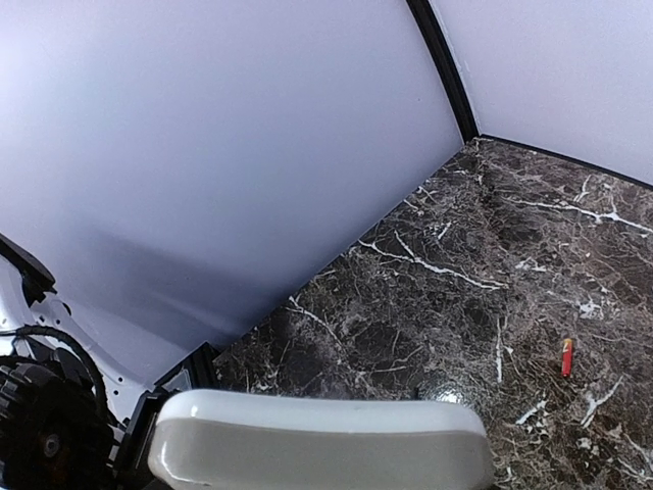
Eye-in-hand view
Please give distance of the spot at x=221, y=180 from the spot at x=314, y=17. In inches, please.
12.4 in
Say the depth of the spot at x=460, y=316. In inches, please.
16.6 in
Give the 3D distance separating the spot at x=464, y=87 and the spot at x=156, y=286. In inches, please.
28.3 in
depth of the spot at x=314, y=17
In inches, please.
19.6 in
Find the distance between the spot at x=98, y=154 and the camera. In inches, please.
17.3 in
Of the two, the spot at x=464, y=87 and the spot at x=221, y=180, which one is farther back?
The spot at x=464, y=87
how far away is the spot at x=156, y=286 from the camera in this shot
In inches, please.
22.0 in
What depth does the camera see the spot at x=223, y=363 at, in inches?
23.0 in
